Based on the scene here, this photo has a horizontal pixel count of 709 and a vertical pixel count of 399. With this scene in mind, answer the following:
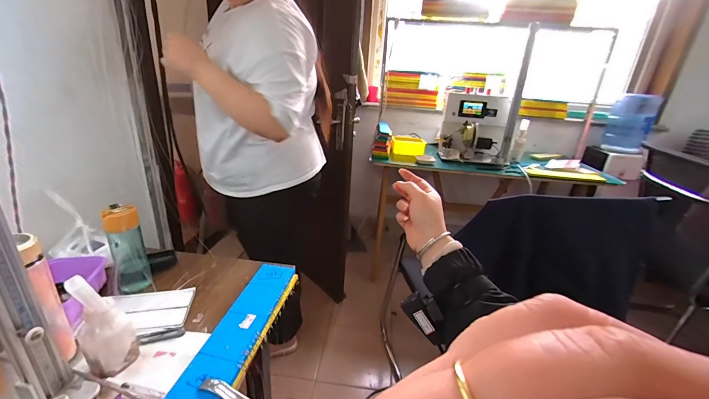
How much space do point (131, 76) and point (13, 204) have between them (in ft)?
1.620

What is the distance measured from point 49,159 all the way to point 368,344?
1394mm

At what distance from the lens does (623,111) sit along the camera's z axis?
70.02 inches

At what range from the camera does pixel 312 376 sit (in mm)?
1310

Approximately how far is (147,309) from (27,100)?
55.9 cm

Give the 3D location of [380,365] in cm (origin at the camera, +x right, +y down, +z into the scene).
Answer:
(12.3, 79.7, 150.4)

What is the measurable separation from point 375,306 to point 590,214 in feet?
4.306

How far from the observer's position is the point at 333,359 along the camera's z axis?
4.599 feet

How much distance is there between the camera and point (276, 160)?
981 millimetres

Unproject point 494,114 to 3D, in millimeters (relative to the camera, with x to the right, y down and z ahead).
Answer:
(715, -432, 1593)

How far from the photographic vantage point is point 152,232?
1113 millimetres

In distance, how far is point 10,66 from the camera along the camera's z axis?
0.675m

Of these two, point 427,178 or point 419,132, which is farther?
point 419,132

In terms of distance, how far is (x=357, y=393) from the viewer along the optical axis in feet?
3.958

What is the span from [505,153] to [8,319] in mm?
1723

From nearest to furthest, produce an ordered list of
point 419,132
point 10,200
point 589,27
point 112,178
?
point 10,200, point 112,178, point 589,27, point 419,132

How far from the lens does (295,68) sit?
0.775m

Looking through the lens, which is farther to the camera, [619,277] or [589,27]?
[589,27]

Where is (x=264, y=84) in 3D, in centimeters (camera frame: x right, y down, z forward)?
(-21.8, -28.0, 76.2)

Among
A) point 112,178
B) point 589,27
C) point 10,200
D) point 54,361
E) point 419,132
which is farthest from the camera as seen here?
point 419,132

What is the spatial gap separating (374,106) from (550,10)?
3.147 feet

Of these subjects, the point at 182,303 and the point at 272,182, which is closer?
the point at 182,303

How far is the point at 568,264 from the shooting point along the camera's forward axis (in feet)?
2.337
